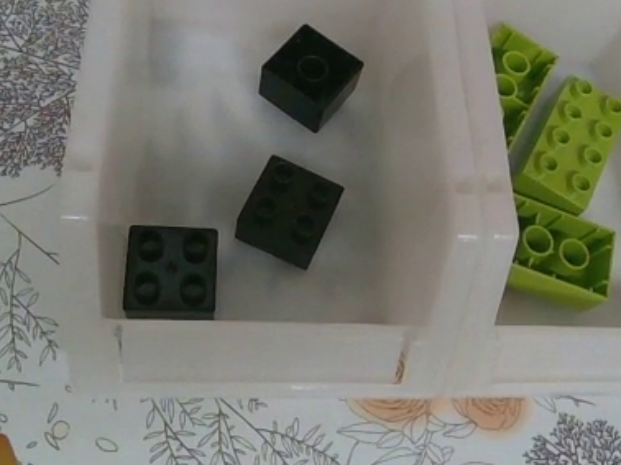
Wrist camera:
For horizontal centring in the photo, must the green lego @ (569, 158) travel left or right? left
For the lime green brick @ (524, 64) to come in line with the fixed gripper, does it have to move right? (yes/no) No.
